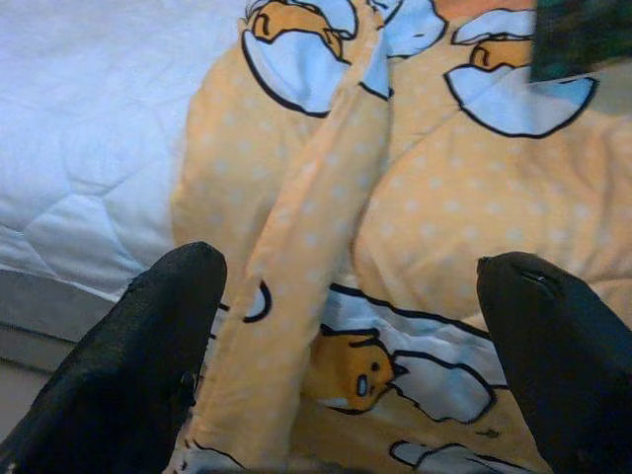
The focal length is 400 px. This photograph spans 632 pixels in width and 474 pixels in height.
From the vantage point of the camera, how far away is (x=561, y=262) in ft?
0.931

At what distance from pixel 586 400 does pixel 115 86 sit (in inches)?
22.88

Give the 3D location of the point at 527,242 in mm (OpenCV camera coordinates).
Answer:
(148, 4, 290)

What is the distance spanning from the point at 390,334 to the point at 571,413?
268mm

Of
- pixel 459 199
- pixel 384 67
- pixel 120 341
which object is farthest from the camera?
pixel 384 67

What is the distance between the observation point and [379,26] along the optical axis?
1.388 feet

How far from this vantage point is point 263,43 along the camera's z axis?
386 millimetres

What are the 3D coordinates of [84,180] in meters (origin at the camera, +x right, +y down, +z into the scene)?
(-0.245, -0.059, 0.419)

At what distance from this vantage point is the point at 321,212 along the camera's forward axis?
31.2cm

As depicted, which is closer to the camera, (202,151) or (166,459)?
(166,459)

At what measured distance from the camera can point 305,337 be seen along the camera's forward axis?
31.2 centimetres

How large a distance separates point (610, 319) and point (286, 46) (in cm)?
38.2

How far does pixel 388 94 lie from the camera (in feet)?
1.287

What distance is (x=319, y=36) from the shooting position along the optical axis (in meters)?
0.411

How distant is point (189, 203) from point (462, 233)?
0.213 metres

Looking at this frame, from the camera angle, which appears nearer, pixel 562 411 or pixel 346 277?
pixel 562 411

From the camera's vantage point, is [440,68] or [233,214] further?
[440,68]

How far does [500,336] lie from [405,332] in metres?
0.243

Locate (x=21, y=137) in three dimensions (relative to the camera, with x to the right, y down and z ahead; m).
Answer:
(-0.346, -0.115, 0.468)

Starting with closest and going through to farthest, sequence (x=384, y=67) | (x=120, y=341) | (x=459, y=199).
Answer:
(x=120, y=341) < (x=459, y=199) < (x=384, y=67)

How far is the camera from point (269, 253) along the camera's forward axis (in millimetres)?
314

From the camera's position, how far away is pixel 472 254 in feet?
0.972

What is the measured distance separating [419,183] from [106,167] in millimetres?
316
